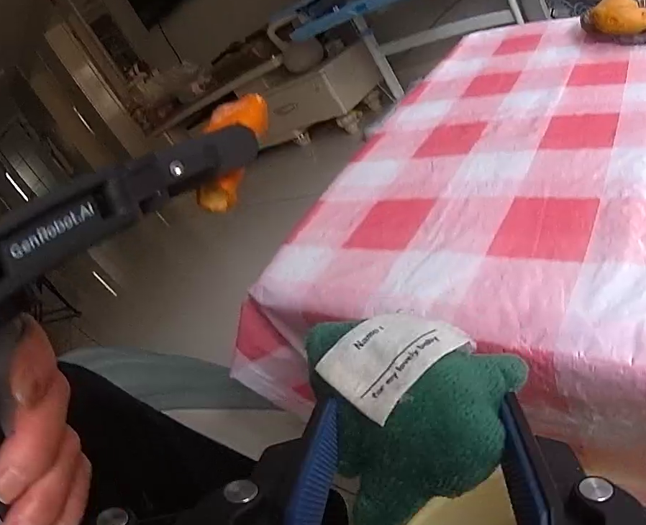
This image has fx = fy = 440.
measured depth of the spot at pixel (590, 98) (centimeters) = 29.4
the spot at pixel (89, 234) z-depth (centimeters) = 10.7
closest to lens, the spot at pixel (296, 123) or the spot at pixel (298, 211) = spot at pixel (298, 211)
